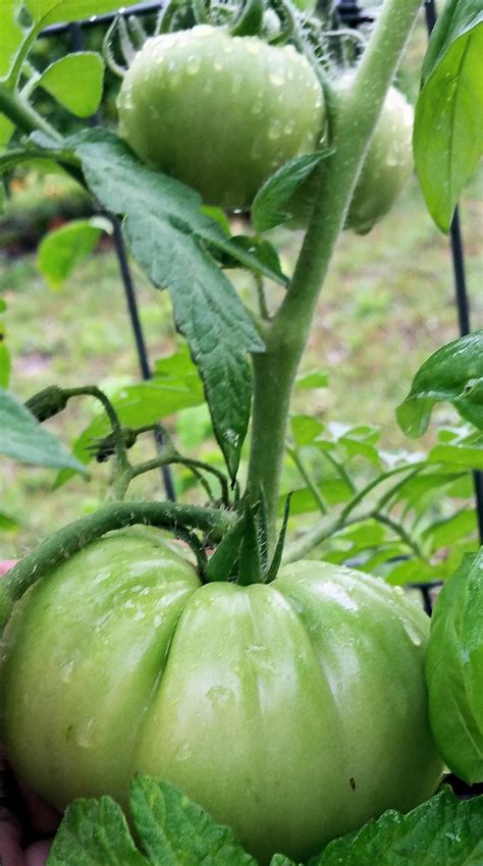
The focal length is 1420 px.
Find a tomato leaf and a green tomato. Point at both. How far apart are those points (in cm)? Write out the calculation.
Tomato leaf: at (183, 277), depth ≈ 42.4 cm
Green tomato: at (220, 110), depth ≈ 45.6 cm
Difference across the image ≈ 5.8 cm
Depth difference = 45.6 - 42.4 = 3.2 cm
Distance = sqrt(difference across the image^2 + depth difference^2) = sqrt(5.8^2 + 3.2^2) = 6.6 cm
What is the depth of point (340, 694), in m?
0.421
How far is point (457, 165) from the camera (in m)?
0.449
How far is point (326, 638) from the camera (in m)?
0.429
